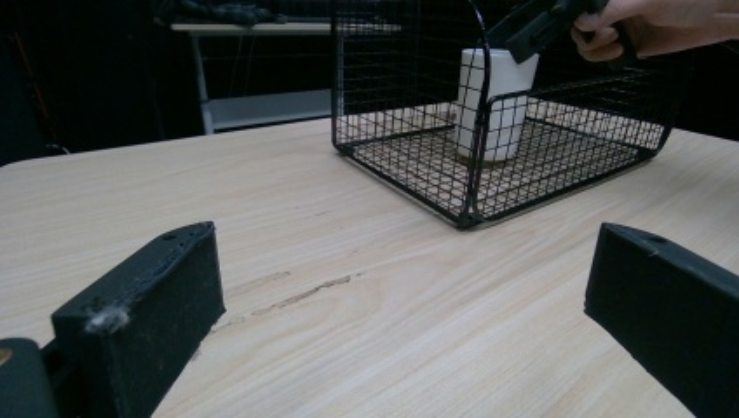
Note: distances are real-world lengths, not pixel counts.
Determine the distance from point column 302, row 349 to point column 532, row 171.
The straight-line distance between point column 302, row 349 and point column 532, row 171 is 30.4cm.
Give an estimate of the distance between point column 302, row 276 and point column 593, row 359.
Between point column 302, row 276 and point column 593, row 359, the distance is 16.1cm.
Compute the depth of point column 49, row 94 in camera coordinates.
The distance between the lens and point column 49, row 94 is 158.9cm.
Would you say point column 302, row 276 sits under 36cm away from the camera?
yes
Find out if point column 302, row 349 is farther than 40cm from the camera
no
